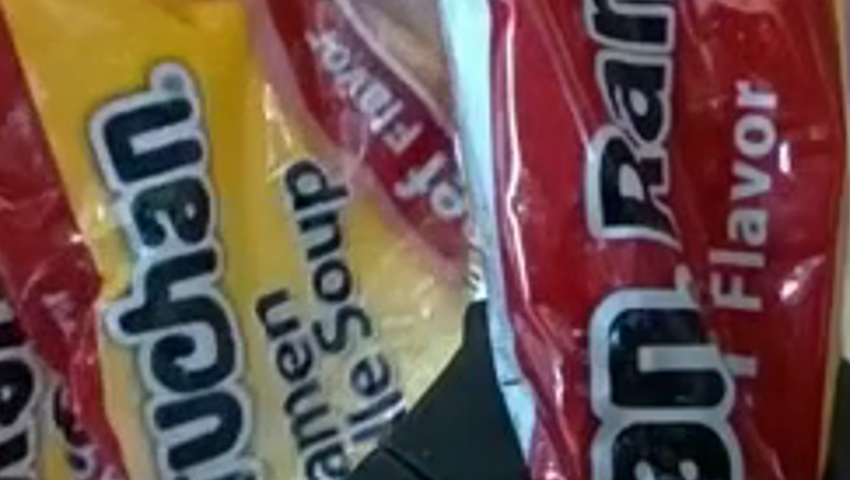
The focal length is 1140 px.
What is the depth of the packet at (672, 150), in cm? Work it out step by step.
Physical span ≈ 2.3 cm
Endpoints: (468, 162), (845, 140)
Span in pixels = sqrt((845 - 468)^2 + (162 - 140)^2) = 378 px
Depth = focal length * physical span / span in pixels = 1140 * 2.3 / 378 = 6.9 cm
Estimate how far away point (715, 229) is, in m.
0.066
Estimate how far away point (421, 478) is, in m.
0.070
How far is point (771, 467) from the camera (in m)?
0.065
